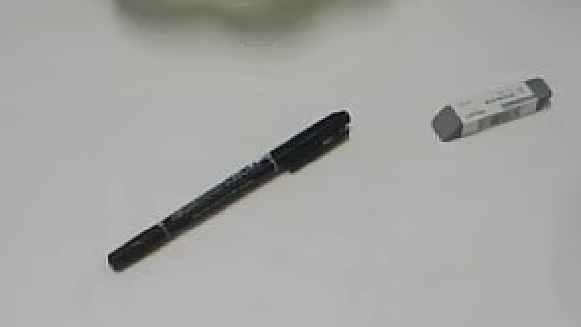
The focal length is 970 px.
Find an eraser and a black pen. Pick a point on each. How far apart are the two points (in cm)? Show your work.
Eraser: pixel (524, 99), depth ≈ 50.8 cm
Black pen: pixel (327, 130), depth ≈ 48.9 cm
Difference across the image ≈ 10.4 cm
Depth difference = 50.8 − 48.9 = 1.9 cm
Total distance = √(difference across the image² + depth difference²) = √(10.4² + 1.9²) = 10.6 cm
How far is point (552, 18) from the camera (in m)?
0.565
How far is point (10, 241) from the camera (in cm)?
44.9
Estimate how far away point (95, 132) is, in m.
0.493
